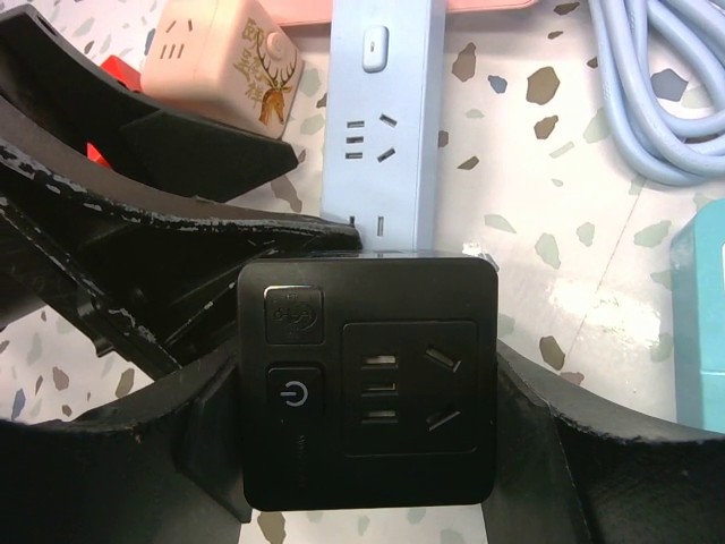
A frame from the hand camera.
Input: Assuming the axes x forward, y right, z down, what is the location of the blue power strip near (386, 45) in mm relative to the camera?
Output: 171, 6, -90
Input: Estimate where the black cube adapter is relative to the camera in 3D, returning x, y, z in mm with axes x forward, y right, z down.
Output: 100, -1, 19
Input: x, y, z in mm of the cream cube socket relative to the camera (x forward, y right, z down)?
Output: 208, -70, -102
